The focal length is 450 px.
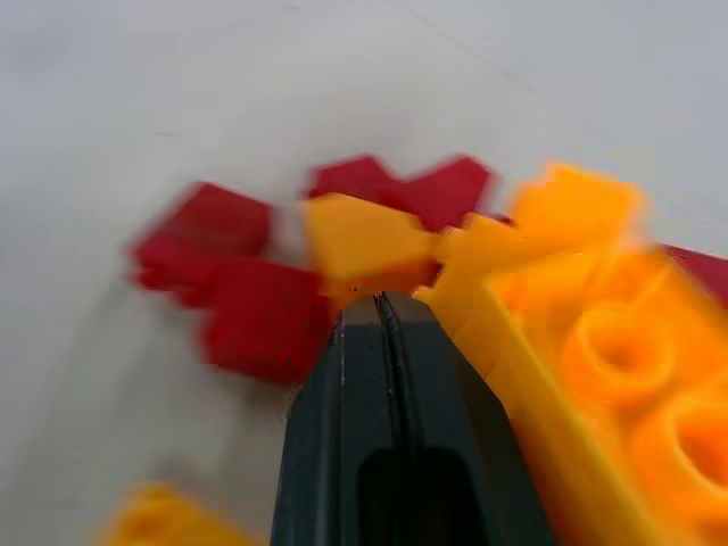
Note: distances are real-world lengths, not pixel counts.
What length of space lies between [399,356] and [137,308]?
0.281ft

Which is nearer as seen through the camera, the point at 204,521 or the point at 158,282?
the point at 204,521

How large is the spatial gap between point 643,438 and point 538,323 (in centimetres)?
2.2

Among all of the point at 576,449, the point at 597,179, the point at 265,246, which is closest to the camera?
the point at 576,449

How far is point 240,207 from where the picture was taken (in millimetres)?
131

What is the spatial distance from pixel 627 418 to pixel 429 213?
0.081 metres

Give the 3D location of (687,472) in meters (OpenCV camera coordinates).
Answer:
(0.045, 0.027, 0.060)

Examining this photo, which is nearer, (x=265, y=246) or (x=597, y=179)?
(x=597, y=179)

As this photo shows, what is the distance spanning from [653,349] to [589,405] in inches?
0.61

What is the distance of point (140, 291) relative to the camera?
0.125 m

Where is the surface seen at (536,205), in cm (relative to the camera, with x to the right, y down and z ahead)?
(3.8, -1.4, 9.7)

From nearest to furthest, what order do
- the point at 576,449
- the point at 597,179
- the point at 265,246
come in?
the point at 576,449
the point at 597,179
the point at 265,246

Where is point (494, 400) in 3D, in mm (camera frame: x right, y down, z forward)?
(21, 20, 71)

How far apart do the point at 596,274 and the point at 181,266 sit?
9.4 cm

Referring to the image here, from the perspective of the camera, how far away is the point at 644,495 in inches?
2.41

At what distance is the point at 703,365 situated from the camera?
72 mm

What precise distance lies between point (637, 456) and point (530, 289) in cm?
3.0

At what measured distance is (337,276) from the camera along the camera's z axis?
107 millimetres

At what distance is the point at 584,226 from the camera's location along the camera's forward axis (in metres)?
0.091

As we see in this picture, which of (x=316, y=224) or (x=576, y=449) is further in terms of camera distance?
(x=316, y=224)

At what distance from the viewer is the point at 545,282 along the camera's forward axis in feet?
0.262

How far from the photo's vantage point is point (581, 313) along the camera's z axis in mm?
77

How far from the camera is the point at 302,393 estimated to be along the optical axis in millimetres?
75
